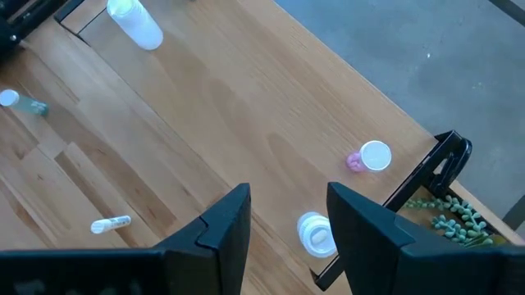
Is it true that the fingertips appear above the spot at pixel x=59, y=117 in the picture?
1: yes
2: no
2
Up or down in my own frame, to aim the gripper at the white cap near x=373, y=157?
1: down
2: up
1
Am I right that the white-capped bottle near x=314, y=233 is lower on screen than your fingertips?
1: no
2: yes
2
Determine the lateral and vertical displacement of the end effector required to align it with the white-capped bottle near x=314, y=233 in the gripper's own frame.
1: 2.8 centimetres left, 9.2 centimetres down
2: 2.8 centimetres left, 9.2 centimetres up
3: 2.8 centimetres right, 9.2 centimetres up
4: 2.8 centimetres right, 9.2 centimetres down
4
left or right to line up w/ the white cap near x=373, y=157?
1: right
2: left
1
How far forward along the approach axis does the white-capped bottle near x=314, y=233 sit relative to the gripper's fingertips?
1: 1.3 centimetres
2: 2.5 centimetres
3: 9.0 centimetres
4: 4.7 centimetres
3
